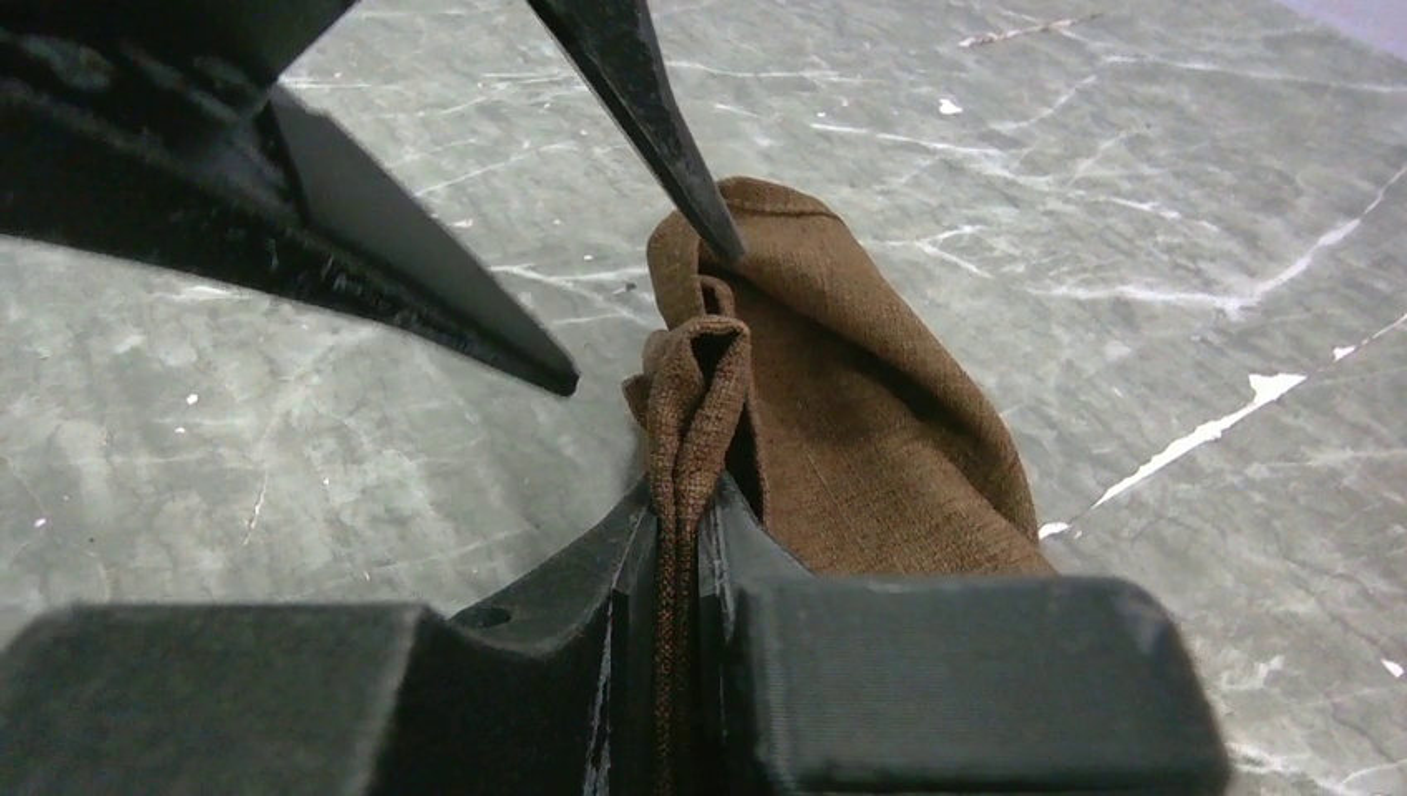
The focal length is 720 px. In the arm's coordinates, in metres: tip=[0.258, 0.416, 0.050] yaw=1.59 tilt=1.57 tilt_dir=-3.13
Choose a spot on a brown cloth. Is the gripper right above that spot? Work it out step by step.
Brown cloth: pixel (803, 390)
Spot straight below the gripper: (688, 485)
Gap right in the image ≈ 0.030 m
Gap up in the image ≈ 0.045 m
Image right, in the arm's axes = (cos(yaw), sin(yaw)) = (cos(1.59), sin(1.59)) = (-0.019, 1.000)
Image up, in the arm's axes = (-sin(yaw), cos(yaw)) = (-1.000, -0.019)
Move = gap right × image right + gap up × image up = 0.030 × (-0.019, 1.000) + 0.045 × (-1.000, -0.019) = (-0.046, 0.029) m
New position = tip + move = (0.258, 0.416) + (-0.046, 0.029) = (0.212, 0.445) m
Distance to move = √((-0.046)² + 0.029²) = 0.054 m
Lined up (within 0.02 m)? 0.054 ≥ 0.02, so no
